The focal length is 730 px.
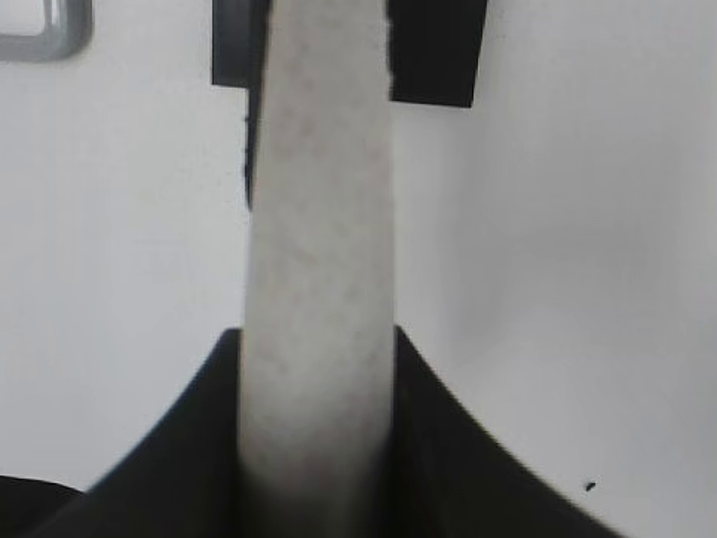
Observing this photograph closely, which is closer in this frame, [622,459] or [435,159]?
[435,159]

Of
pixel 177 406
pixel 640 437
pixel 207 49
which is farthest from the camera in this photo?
pixel 640 437

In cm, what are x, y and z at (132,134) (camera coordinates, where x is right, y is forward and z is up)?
(-7.0, 22.3, 4.2)

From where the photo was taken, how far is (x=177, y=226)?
0.772 ft

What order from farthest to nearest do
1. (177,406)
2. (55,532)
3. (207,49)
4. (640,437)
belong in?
(640,437) → (207,49) → (177,406) → (55,532)

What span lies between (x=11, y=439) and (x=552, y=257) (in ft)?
0.680

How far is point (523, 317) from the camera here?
0.246 m

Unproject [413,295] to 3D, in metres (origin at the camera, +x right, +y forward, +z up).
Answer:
(0.018, 0.244, -0.009)

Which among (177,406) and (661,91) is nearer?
(177,406)

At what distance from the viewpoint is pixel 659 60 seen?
0.210m

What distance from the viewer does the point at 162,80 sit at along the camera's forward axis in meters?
0.215

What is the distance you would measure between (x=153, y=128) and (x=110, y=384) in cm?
9.8

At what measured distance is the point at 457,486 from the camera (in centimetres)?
7.6

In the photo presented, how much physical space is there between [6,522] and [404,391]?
25.5cm

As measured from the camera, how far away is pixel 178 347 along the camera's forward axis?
254 millimetres

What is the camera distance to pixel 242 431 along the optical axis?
0.081 meters

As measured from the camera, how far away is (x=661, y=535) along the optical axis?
0.282 meters

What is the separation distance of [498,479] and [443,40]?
15.5 cm

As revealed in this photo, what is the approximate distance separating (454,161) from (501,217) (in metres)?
0.024

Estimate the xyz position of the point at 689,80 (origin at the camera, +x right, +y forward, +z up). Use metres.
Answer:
(0.094, 0.213, 0.054)

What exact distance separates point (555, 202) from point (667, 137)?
0.119ft

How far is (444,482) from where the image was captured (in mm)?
77

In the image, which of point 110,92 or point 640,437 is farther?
point 640,437
